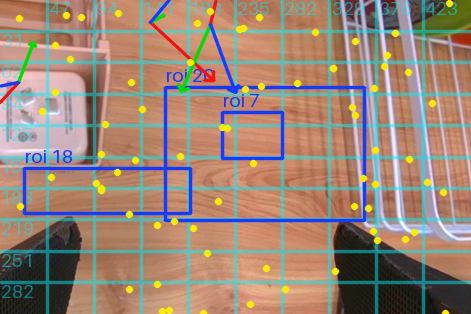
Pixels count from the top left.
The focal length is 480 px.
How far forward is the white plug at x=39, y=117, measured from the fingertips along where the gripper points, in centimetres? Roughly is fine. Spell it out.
thirteen centimetres
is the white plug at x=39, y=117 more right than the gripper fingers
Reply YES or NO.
NO
